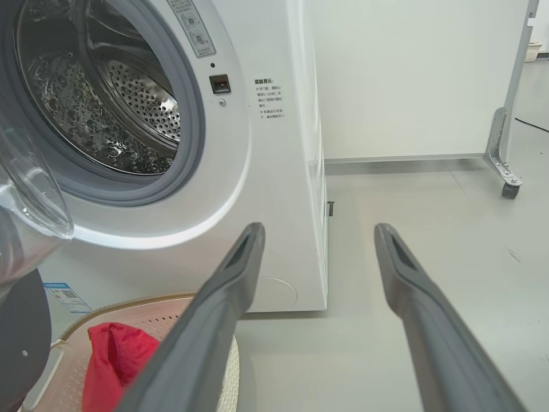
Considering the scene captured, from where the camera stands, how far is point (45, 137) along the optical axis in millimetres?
492

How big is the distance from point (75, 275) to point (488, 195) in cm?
109.6

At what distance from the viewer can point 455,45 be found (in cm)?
72.7

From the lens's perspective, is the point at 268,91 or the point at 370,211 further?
the point at 370,211

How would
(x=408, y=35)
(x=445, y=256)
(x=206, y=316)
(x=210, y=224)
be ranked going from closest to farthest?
(x=206, y=316)
(x=210, y=224)
(x=445, y=256)
(x=408, y=35)

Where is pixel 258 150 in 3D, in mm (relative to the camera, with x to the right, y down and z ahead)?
(-20, -72, 372)

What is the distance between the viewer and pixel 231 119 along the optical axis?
14.77 inches

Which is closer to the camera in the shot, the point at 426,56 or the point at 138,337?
the point at 138,337

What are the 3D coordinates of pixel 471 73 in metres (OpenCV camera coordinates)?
(0.558, -0.380, 0.755)

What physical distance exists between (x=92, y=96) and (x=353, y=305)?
77.7 centimetres

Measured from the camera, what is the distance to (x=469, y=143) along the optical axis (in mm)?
864

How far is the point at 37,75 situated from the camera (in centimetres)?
51.2

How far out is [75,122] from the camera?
652 millimetres

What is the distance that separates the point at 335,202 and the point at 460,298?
0.483 metres

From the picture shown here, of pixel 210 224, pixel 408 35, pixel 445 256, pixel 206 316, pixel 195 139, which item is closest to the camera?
pixel 206 316

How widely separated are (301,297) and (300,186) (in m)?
0.247

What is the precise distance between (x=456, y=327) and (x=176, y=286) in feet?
1.810

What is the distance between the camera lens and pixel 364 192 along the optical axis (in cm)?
95.1

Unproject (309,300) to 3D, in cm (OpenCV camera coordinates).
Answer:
(6.7, 18.4, 53.4)

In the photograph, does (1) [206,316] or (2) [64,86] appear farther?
(2) [64,86]

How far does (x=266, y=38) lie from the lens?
1.003ft

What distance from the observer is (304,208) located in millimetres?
413

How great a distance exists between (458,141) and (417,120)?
16.2 cm
